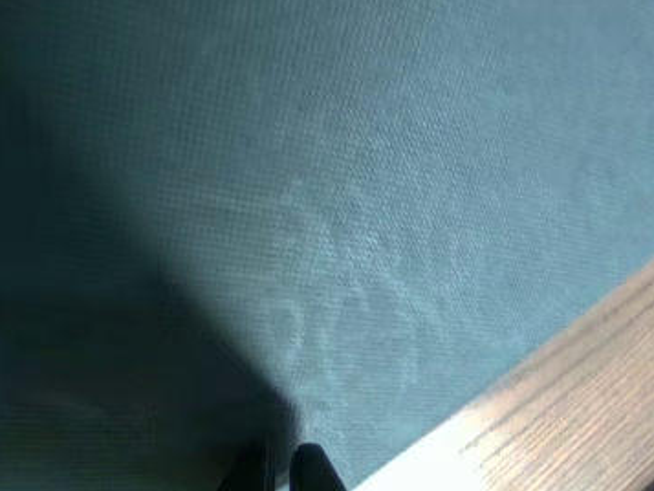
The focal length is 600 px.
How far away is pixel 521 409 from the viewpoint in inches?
10.08

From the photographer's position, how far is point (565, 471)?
0.28 meters

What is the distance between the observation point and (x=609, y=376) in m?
0.28

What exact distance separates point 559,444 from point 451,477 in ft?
0.19

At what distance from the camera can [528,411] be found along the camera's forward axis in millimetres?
258

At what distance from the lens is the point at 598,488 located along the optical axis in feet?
0.99

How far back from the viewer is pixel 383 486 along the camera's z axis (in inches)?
9.24

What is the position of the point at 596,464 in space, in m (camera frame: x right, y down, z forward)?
(0.129, 0.106, 0.293)

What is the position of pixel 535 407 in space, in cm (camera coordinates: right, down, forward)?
(8.9, 7.0, 26.0)

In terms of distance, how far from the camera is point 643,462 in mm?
311

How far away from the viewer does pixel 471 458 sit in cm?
25.2

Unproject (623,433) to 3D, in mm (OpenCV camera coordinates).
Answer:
(142, 91, 294)

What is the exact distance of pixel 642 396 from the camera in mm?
291
